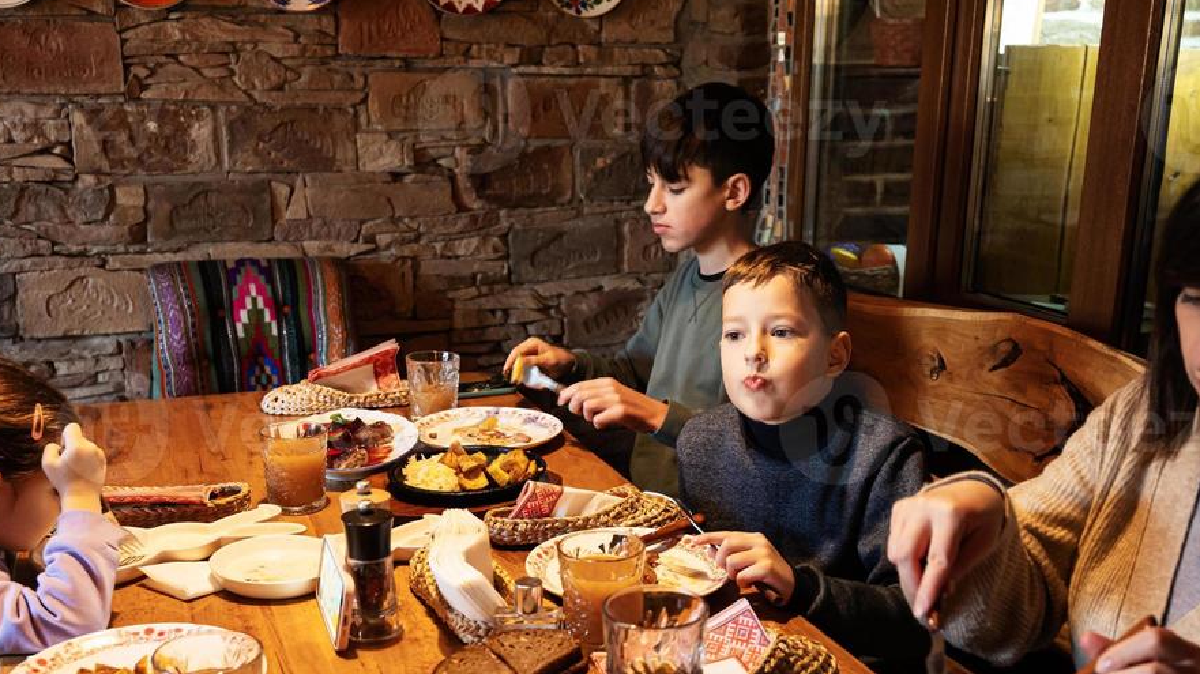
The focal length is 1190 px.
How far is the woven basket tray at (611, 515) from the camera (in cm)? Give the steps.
Edge pixels: (488, 531), (678, 502)
Real size ≈ 29.5 cm
Size in pixels = √((678 - 488)² + (531 - 502)²) = 192 px
Distance = focal length × real size / size in pixels = 1190 × 29.5 / 192 = 182.8 cm
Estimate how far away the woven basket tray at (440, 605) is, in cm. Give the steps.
Edge pixels: (409, 562), (488, 635)
Real size ≈ 14.5 cm
Size in pixels = √((488 - 409)² + (635 - 562)²) = 108 px
Distance = focal length × real size / size in pixels = 1190 × 14.5 / 108 = 159.8 cm
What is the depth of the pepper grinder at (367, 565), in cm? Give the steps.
Edge pixels: (364, 482), (377, 646)
Real size ≈ 21.0 cm
Size in pixels = √((377 - 364)² + (646 - 482)²) = 165 px
Distance = focal length × real size / size in pixels = 1190 × 21.0 / 165 = 151.5 cm
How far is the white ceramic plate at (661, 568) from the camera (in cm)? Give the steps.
Edge pixels: (524, 571), (723, 571)
Real size ≈ 27.9 cm
Size in pixels = 723 - 524 = 199 px
Distance = focal length × real size / size in pixels = 1190 × 27.9 / 199 = 166.8 cm
